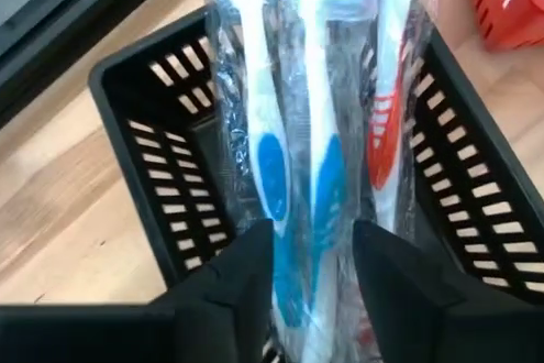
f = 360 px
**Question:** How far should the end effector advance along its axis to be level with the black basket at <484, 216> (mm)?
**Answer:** approximately 13mm

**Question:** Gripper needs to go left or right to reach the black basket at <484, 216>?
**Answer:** right

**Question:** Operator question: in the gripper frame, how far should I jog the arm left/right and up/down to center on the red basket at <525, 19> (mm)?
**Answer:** right by 75mm and up by 65mm

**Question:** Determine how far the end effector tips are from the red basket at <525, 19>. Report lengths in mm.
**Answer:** approximately 107mm

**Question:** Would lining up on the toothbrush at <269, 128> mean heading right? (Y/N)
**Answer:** N

